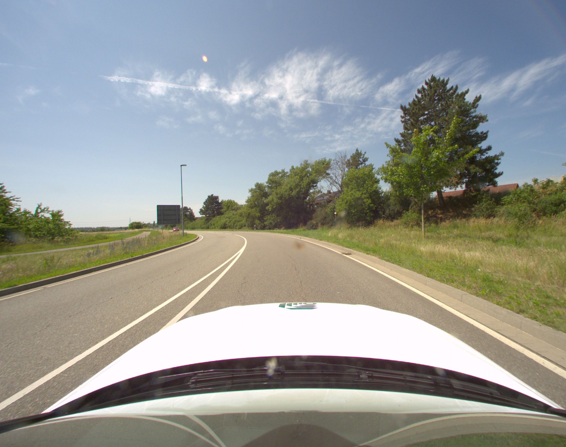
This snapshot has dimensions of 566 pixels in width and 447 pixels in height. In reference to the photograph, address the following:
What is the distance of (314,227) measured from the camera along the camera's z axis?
31810mm

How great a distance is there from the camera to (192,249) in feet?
46.8

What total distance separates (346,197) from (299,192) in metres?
13.7

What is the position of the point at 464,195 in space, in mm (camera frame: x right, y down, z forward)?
(17461, -2625, 21290)

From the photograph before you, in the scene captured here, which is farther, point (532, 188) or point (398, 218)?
point (398, 218)

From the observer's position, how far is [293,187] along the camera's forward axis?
36694 millimetres

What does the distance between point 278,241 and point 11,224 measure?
91.3 ft

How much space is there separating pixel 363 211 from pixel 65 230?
1298 inches

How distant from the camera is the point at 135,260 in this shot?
1124cm

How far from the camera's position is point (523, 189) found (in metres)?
14.9

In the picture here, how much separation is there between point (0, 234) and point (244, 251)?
28.7 metres

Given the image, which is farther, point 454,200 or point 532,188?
point 454,200

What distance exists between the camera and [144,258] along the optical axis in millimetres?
11899

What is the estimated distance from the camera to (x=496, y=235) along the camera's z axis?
1032 cm

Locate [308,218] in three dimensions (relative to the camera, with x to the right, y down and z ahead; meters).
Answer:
(4.05, -0.85, 36.03)

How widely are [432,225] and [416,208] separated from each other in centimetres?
318

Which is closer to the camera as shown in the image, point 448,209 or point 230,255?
point 230,255

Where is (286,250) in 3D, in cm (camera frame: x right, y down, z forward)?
(21, 130, 1144)

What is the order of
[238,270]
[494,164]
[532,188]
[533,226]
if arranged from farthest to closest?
[494,164], [532,188], [533,226], [238,270]

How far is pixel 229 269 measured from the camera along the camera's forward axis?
7319 millimetres

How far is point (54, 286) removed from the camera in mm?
6841

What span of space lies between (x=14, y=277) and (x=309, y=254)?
10035 millimetres

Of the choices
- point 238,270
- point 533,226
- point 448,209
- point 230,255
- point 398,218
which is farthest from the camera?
point 398,218
